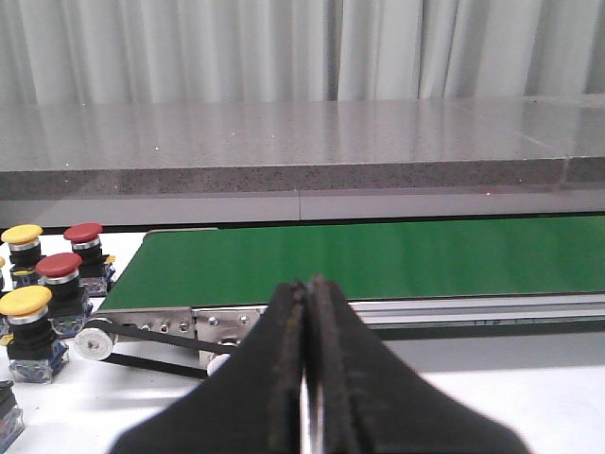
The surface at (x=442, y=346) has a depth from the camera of 42 centimetres.
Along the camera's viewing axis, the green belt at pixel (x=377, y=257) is 43 centimetres out.
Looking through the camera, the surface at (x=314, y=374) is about 10 centimetres away.
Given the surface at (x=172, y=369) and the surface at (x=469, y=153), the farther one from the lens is the surface at (x=469, y=153).
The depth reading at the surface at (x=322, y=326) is 9 centimetres.
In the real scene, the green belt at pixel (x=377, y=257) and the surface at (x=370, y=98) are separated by 74 centimetres, point to point.
